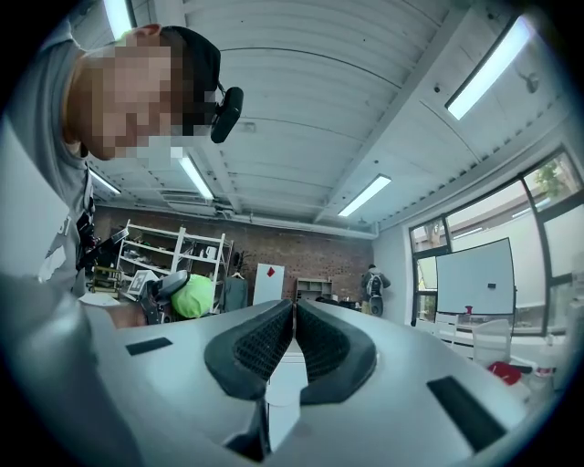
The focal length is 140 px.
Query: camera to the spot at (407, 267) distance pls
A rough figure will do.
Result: 2.5 meters
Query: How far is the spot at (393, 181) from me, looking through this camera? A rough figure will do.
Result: 1.9 meters
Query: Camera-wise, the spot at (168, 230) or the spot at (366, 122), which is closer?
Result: The spot at (366, 122)
